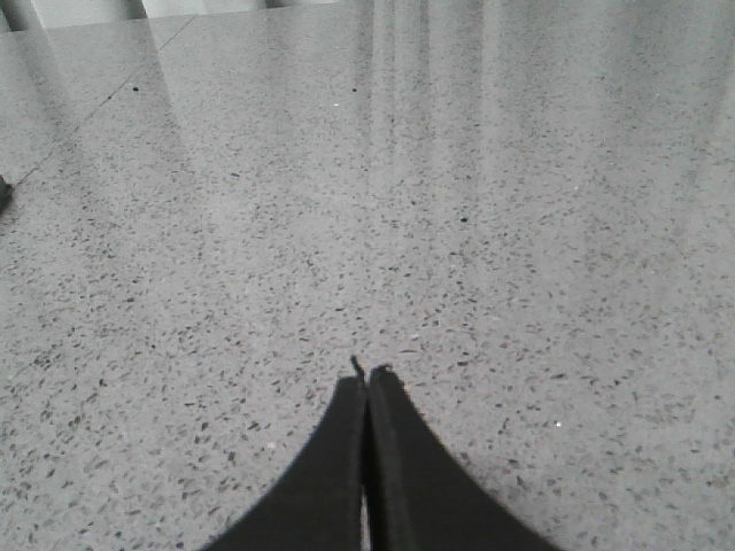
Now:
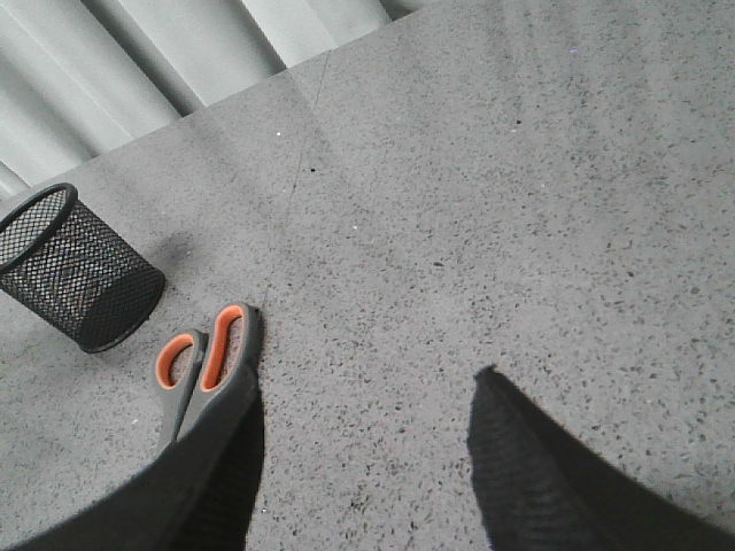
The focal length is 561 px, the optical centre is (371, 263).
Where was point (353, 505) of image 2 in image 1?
[36, 362]
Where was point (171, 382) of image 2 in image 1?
out of view
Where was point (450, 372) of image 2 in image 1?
[209, 257]
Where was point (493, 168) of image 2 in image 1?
[319, 116]
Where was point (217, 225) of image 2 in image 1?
[2, 115]
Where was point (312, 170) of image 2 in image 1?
[135, 89]
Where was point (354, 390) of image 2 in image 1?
[90, 263]
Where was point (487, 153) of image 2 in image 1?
[318, 105]
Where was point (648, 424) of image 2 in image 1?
[389, 309]
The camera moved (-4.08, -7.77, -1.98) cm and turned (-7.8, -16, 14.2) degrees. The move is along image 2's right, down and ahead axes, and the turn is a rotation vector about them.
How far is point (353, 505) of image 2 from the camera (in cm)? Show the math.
In image 1: (36, 362)
Lens distortion: small
With the camera's turn undone = (36, 362) rotated by (7.8, 16, -14.2) degrees = (246, 330)
Parallax in y = 330 - 505 = -175 px
Pixels from centre = 330 - 263 = 67 px
Depth = (focal length * move down - pixels from centre * move ahead) / parallax = (561 * (-7.77) - 67 * (-1.98)) / (-175) = (-4358.97 - (-132.66)) / (-175) = -4226.31 / (-175) = 24.2 cm
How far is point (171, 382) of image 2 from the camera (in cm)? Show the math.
In image 1: out of view, so can't triangulate
Depth: about 35.4 cm
